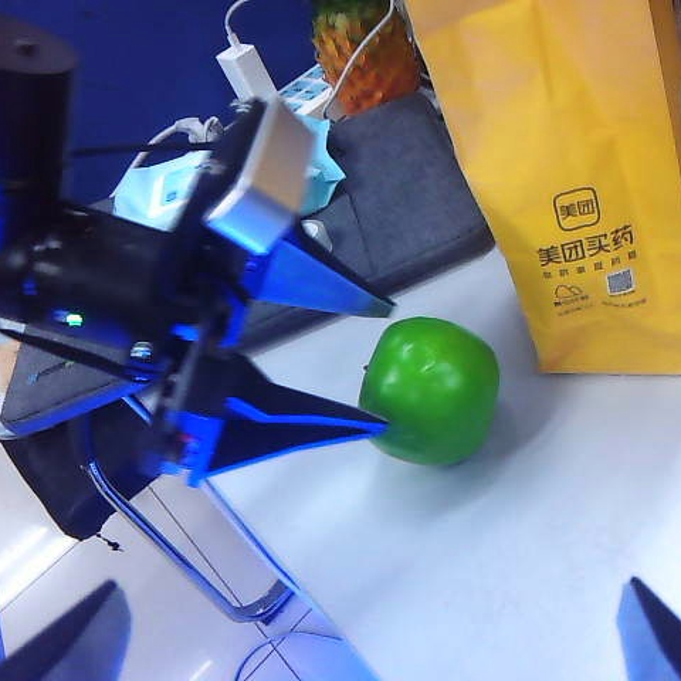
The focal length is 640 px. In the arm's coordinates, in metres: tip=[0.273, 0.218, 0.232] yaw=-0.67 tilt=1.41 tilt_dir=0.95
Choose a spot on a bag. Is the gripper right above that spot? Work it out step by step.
Bag: pixel (565, 100)
Going straight down, the gripper lands: below the picture
Error right in the picture ≈ 0.052 m
Error up in the picture ≈ 0.212 m
Picture right, in the arm's axes = (cos(yaw), sin(yaw)) = (cos(-0.67), sin(-0.67)) = (0.784, -0.621)
Picture up, in the arm's axes = (-sin(yaw), cos(yaw)) = (0.621, 0.784)
Move = error right * picture right + error up * picture up = 0.052 * (0.784, -0.621) + 0.212 * (0.621, 0.784) = (0.172, 0.134) m
Target = tip + move = (0.273, 0.218) + (0.172, 0.134) = (0.445, 0.352) m
Length of the move = sqrt(0.172^2 + 0.134^2) = 0.218 m
Lined up (within 0.02 m)? 0.218 >= 0.02, so no
